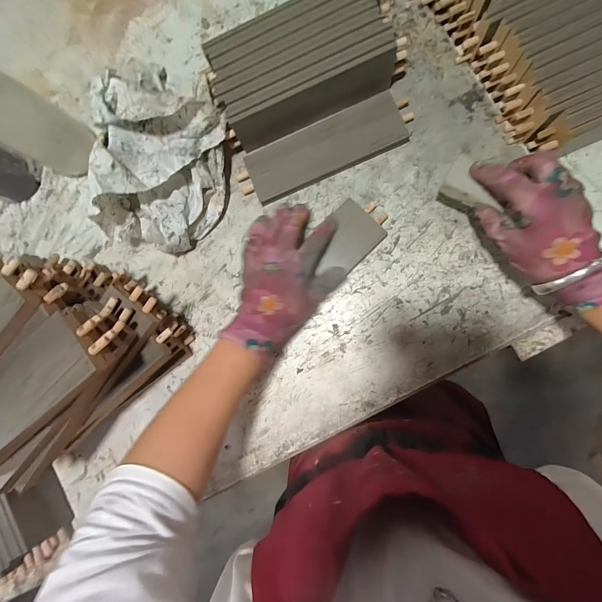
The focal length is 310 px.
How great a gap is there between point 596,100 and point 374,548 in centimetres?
47.6

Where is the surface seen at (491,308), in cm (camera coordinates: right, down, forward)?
(22.7, 0.9, 36.8)

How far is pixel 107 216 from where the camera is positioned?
387 millimetres

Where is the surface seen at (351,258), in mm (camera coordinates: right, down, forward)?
(62, -53, 385)

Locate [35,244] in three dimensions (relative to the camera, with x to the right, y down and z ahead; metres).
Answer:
(-0.392, -0.083, 0.455)

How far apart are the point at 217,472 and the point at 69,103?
0.567 m

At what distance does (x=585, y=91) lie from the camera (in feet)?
1.081

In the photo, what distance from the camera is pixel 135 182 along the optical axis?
1.161ft

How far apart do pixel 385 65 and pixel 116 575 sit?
1.735 ft

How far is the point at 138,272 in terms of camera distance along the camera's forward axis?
0.432 meters

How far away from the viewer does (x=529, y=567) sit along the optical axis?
0.153m

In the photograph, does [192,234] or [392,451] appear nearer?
[392,451]

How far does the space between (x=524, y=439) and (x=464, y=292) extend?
119.9 cm

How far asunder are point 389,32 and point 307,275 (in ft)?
0.923

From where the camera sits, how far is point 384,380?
38.0 cm

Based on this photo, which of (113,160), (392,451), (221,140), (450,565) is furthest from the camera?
(221,140)

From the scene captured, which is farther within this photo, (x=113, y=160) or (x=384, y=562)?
(x=113, y=160)

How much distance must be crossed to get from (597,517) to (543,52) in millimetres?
433

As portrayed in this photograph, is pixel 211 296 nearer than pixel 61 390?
No

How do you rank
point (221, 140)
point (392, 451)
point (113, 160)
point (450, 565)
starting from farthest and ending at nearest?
point (221, 140)
point (113, 160)
point (392, 451)
point (450, 565)

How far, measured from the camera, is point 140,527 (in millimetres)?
226

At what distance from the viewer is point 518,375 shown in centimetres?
121.2

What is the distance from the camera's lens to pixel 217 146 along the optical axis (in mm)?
380
